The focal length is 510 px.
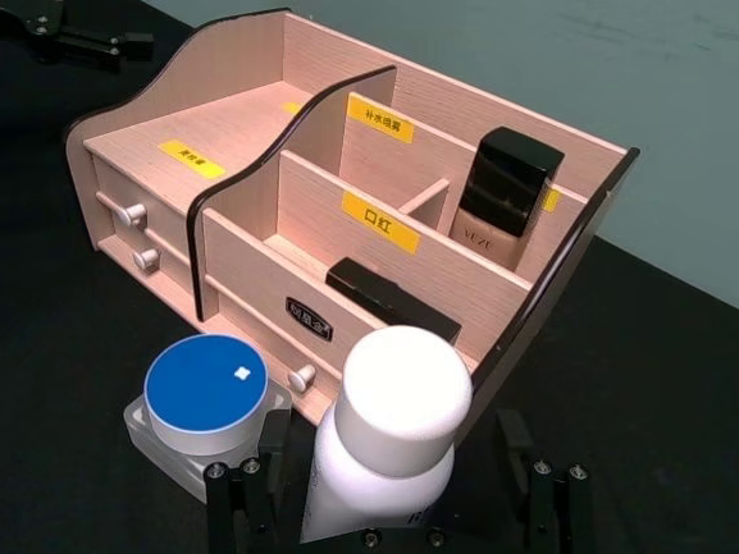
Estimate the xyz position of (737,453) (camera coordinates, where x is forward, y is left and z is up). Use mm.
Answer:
(305, -223, -107)

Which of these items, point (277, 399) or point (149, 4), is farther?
point (149, 4)

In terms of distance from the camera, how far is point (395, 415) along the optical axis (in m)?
0.127

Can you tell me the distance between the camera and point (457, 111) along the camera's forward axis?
0.331m

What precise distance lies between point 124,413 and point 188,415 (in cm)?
4.3

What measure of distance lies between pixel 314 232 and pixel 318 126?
6.5cm

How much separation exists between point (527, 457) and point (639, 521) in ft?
0.565

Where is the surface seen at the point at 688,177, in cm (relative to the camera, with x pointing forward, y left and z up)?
(40.8, -26.2, 8.2)

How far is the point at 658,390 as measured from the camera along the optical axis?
13.10 inches

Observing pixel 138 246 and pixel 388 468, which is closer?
pixel 388 468

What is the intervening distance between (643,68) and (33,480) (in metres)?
0.482

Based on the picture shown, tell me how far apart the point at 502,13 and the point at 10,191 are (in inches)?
17.03

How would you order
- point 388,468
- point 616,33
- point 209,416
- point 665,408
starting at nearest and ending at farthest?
1. point 388,468
2. point 209,416
3. point 665,408
4. point 616,33

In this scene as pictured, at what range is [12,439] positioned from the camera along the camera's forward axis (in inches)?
9.76

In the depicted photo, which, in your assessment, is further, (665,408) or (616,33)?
(616,33)

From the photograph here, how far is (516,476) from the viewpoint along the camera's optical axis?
141mm

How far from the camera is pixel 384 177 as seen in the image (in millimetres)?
326

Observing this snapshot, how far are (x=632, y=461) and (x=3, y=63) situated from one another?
27.27 inches

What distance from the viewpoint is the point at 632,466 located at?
0.946ft

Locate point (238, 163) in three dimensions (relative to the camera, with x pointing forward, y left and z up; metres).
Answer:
(0.311, 0.081, 0.071)

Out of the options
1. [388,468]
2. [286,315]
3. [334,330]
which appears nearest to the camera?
[388,468]

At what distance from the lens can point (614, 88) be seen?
1.353ft

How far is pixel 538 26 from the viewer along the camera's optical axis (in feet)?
1.397
